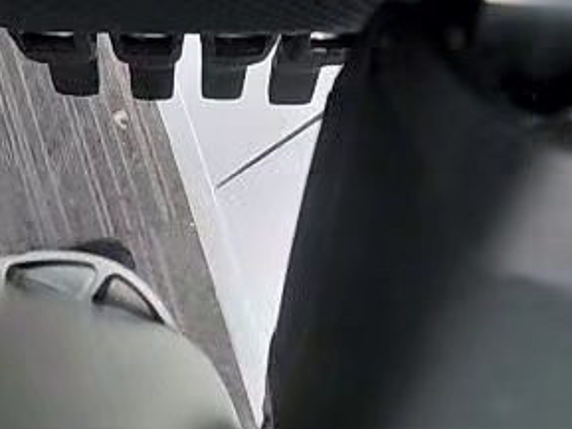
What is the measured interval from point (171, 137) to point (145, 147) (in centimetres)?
3.1

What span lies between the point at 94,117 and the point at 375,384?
0.619 m

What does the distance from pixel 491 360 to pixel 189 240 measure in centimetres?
62.1

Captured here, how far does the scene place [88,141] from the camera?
61.7 cm

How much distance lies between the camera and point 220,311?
669 millimetres

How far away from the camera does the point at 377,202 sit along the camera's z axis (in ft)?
0.175

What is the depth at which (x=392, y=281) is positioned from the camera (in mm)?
53

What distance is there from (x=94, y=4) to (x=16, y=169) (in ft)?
1.884

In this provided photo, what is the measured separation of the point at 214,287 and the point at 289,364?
60.5 centimetres

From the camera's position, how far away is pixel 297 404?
67mm

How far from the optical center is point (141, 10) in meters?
0.070

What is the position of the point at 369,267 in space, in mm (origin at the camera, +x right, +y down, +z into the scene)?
(7, 5, 55)

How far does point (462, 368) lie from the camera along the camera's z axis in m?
0.051

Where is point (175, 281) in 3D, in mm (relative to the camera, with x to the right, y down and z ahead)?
(-122, 74, 647)

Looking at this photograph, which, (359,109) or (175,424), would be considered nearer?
(359,109)

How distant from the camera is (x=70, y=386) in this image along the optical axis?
0.094 meters

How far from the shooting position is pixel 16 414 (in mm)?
85

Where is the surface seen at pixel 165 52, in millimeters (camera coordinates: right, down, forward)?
(-24, -33, 114)

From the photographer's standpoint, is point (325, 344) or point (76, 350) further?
point (76, 350)
